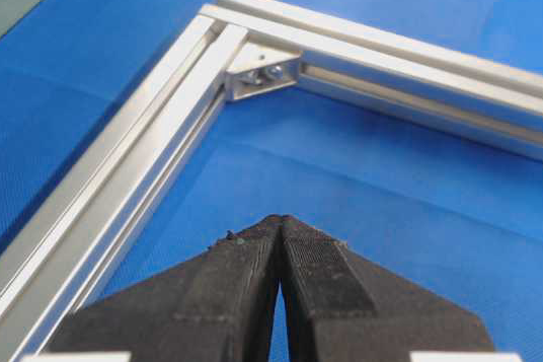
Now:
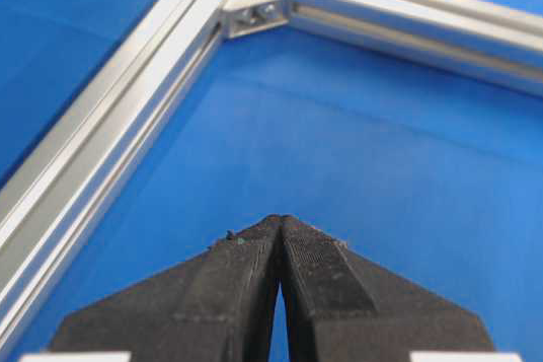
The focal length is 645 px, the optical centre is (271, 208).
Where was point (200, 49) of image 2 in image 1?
[203, 111]
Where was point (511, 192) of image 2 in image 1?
[534, 275]
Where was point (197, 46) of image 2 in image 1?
[198, 110]
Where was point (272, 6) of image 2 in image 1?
[279, 67]
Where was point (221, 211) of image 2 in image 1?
hidden
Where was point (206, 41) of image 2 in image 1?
[209, 103]
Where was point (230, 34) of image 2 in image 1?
[234, 97]
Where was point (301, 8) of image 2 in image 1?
[309, 69]
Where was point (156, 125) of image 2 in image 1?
[153, 197]
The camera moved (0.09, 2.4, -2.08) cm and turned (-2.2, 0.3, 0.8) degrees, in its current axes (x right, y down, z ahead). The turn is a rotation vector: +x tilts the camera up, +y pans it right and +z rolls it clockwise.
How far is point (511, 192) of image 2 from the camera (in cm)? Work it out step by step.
Same point in image 1: (534, 275)
Lens distortion: small
With the camera's turn undone = (534, 275) rotated by (2.2, -0.3, -0.8) degrees = (530, 246)
Disparity in y = 246 − 192 = 54 px
Pixels from centre = 246 − 208 = 38 px
Depth = (focal length × move down − pixels from centre × move ahead) ÷ disparity = (645 × 2.4 − 38 × (-2.08)) ÷ 54 = (1548 − (-79.04)) ÷ 54 = 1627.04 ÷ 54 = 30.1 cm
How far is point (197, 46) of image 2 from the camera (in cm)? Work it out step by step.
Same point in image 1: (198, 110)
Lens distortion: small
With the camera's turn undone = (198, 110) rotated by (2.2, -0.3, -0.8) degrees = (193, 85)
Disparity in y = 85 − 46 = 39 px
Pixels from centre = 85 − 208 = -123 px
Depth = (focal length × move down − pixels from centre × move ahead) ÷ disparity = (645 × 2.4 − (-123) × (-2.08)) ÷ 39 = (1548 − 255.84) ÷ 39 = 1292.16 ÷ 39 = 33.1 cm
